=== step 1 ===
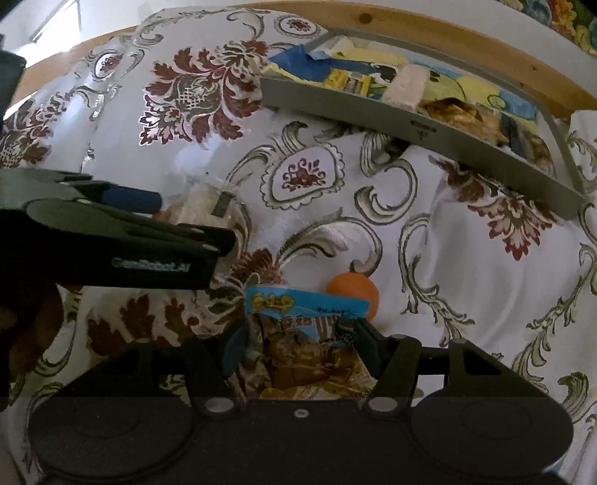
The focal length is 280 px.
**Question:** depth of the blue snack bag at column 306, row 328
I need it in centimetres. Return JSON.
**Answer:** {"result_cm": 13.6}

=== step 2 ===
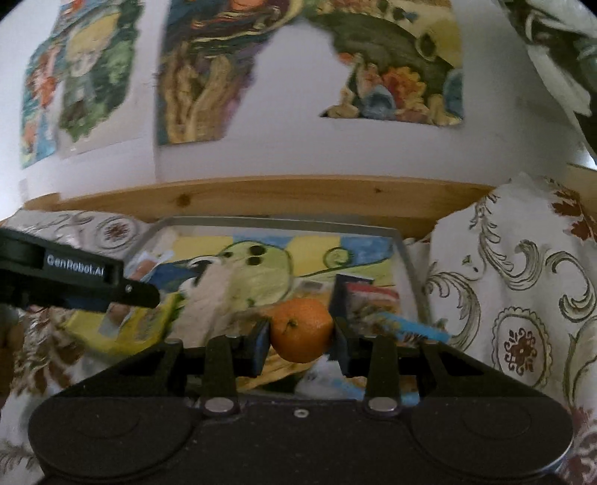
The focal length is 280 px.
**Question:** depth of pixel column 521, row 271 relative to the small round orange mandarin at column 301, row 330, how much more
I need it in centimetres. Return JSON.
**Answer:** {"result_cm": 7.4}

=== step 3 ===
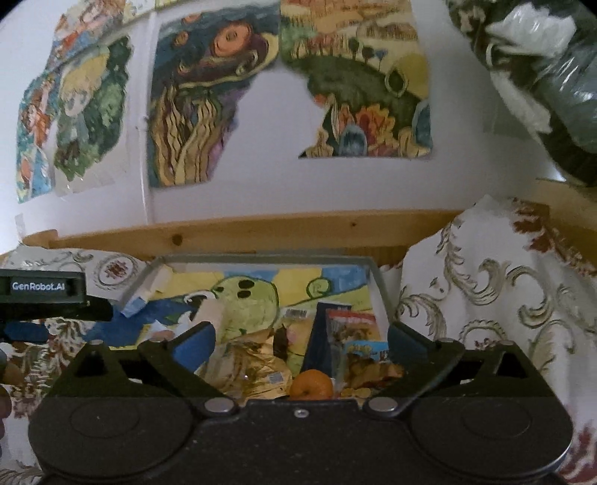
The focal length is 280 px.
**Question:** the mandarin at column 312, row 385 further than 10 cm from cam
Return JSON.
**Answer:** {"result": true}

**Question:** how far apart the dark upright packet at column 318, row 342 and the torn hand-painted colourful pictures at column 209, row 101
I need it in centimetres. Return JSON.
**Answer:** {"result_cm": 43.7}

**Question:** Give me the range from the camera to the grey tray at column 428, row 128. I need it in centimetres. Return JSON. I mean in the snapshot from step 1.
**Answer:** {"result_cm": 20.4}

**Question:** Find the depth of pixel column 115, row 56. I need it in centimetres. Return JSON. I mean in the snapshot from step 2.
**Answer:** {"result_cm": 35.6}

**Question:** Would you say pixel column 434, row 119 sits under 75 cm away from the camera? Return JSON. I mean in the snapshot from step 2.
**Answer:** {"result": true}

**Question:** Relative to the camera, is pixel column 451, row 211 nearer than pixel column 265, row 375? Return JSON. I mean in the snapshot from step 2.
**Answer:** {"result": false}

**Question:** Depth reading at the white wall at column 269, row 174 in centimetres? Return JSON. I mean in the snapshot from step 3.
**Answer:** {"result_cm": 46.4}

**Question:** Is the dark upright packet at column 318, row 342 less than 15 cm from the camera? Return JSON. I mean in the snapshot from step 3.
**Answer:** {"result": false}

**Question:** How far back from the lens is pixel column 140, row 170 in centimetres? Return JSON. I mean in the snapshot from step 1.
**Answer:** {"result_cm": 23.3}

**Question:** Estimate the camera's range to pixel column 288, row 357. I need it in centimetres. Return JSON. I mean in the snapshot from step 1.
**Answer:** {"result_cm": 13.1}

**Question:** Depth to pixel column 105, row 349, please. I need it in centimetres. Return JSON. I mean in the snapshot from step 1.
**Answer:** {"result_cm": 13.5}

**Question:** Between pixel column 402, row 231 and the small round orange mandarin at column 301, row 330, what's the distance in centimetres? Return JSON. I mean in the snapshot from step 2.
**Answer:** {"result_cm": 29.1}

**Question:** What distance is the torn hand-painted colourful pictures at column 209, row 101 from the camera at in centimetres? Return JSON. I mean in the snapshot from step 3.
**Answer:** {"result_cm": 42.7}

